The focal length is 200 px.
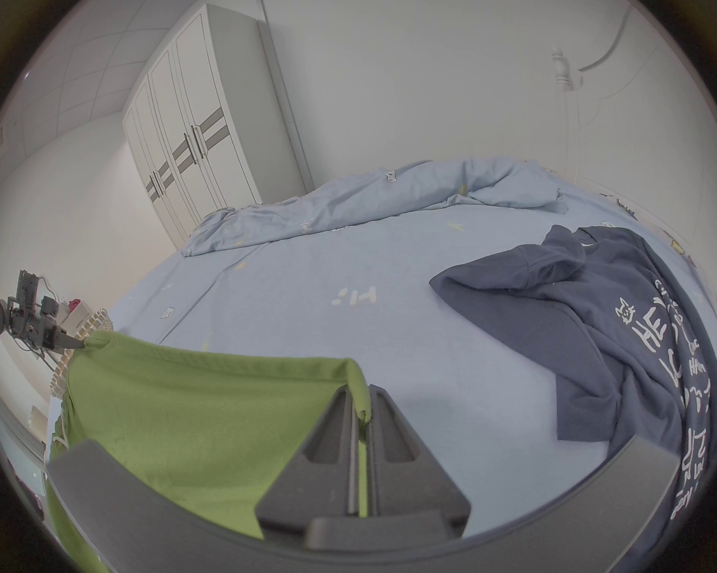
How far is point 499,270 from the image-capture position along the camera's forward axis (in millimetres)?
149

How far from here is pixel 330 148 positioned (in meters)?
1.194

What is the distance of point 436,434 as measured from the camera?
9.7 cm

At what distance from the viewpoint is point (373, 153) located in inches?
45.32

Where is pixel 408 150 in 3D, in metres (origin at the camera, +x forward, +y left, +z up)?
(1.082, -0.315, 0.863)

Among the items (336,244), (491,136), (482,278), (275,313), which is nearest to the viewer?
(482,278)

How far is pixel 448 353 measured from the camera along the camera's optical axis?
14.0 cm

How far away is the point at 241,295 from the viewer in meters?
0.282

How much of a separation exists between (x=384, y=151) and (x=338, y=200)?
989 mm

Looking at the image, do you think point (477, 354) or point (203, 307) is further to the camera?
point (203, 307)

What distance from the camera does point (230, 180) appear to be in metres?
0.991

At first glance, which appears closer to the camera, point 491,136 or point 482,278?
point 482,278

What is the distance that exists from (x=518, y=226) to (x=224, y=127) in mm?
1385

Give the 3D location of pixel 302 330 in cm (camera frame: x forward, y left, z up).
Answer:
(19.4, 5.8, -4.5)

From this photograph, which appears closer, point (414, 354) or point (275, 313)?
point (414, 354)

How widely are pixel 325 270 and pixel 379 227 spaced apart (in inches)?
6.29

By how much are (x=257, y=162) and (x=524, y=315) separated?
1341 millimetres

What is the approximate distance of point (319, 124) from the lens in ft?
3.600

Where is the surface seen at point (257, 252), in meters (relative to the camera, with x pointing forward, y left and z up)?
(0.426, 0.235, 0.080)

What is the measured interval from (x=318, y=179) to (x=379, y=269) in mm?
1401

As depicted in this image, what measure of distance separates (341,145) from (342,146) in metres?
0.016

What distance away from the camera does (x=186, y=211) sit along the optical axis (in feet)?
4.089

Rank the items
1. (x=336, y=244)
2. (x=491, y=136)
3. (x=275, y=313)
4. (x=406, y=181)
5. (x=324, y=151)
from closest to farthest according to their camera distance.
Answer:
(x=275, y=313)
(x=336, y=244)
(x=406, y=181)
(x=491, y=136)
(x=324, y=151)
